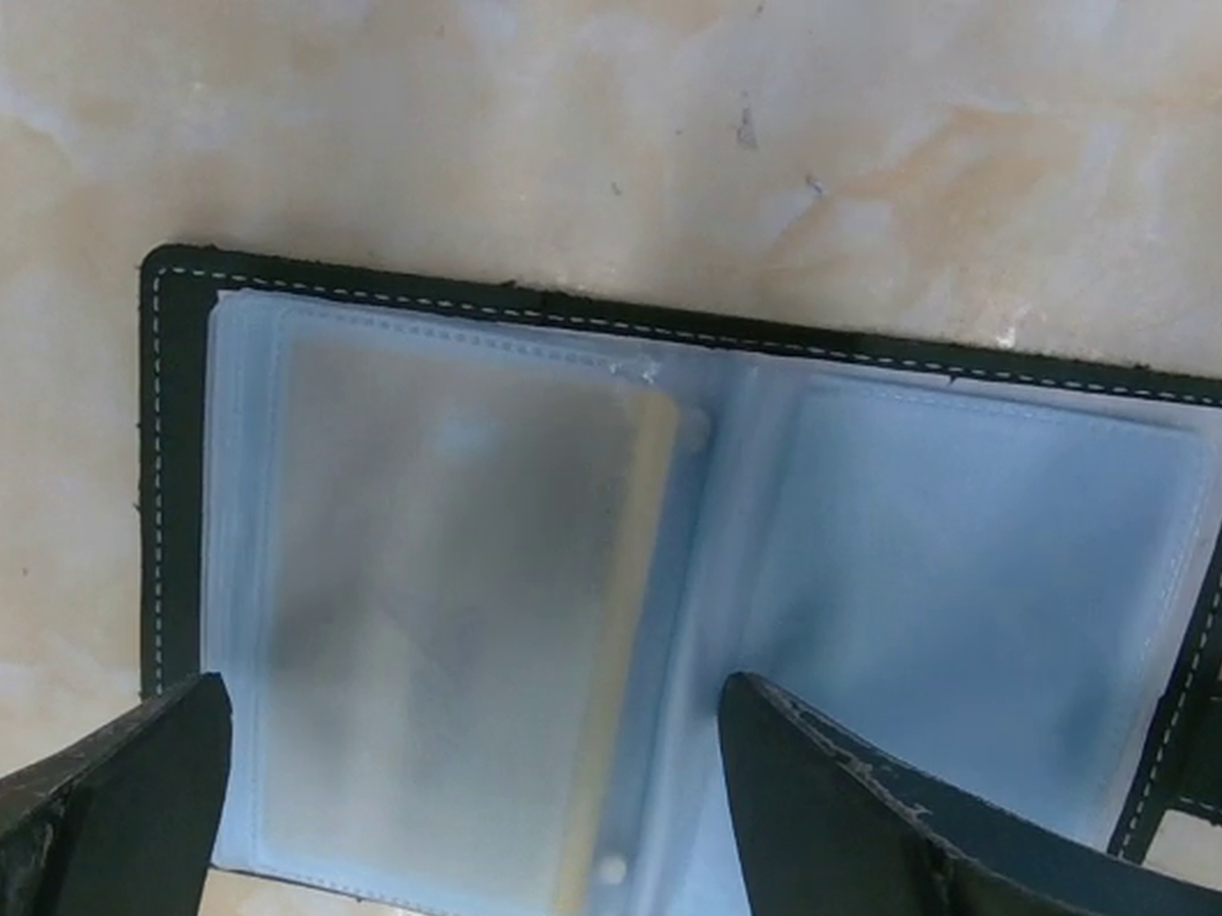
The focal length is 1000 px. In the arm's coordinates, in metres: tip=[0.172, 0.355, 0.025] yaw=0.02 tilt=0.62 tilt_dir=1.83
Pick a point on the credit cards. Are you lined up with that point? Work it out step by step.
Credit cards: pixel (445, 571)
Going straight down, the gripper lands at: (474, 691)
Error right in the image ~ -0.005 m
Error up in the image ~ 0.018 m
Image right, in the arm's axes = (cos(yaw), sin(yaw)) = (cos(0.02), sin(0.02)) = (1.000, 0.020)
Image up, in the arm's axes = (-sin(yaw), cos(yaw)) = (-0.020, 1.000)
Move = error right * image right + error up * image up = -0.005 * (1.000, 0.020) + 0.018 * (-0.020, 1.000) = (-0.005, 0.018) m
New position = tip + move = (0.172, 0.355) + (-0.005, 0.018) = (0.167, 0.373) m
Distance to move = sqrt((-0.005)**2 + 0.018**2) = 0.019 m
Lined up (within 0.02 m)? 0.019 < 0.02, so yes
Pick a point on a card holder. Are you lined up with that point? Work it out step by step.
Card holder: pixel (949, 548)
Going straight down, the gripper lands at: (474, 691)
Error right in the image ~ 0.065 m
Error up in the image ~ 0.025 m
Image right, in the arm's axes = (cos(yaw), sin(yaw)) = (cos(0.02), sin(0.02)) = (1.000, 0.020)
Image up, in the arm's axes = (-sin(yaw), cos(yaw)) = (-0.020, 1.000)
Move = error right * image right + error up * image up = 0.065 * (1.000, 0.020) + 0.025 * (-0.020, 1.000) = (0.065, 0.026) m
New position = tip + move = (0.172, 0.355) + (0.065, 0.026) = (0.237, 0.381) m
Distance to move = sqrt(0.065**2 + 0.026**2) = 0.070 m
Lined up (within 0.02 m)? 0.070 >= 0.02, so no
